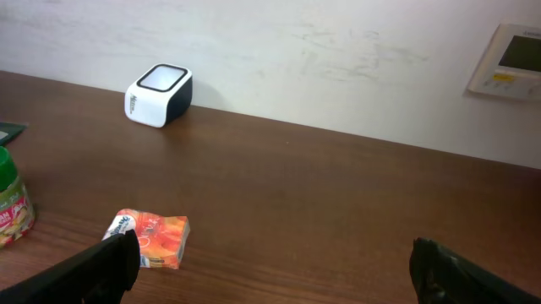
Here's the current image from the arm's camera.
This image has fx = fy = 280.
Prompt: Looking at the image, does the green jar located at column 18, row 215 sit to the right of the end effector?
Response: no

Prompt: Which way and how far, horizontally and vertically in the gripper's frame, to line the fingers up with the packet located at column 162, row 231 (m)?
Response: left by 0.107 metres and down by 0.117 metres

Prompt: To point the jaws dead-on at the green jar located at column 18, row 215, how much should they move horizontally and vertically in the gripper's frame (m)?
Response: left by 0.246 metres and down by 0.098 metres

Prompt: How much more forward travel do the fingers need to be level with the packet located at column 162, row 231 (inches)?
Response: 5.7 inches

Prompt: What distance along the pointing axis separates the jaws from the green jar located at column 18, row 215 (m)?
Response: 0.143 metres

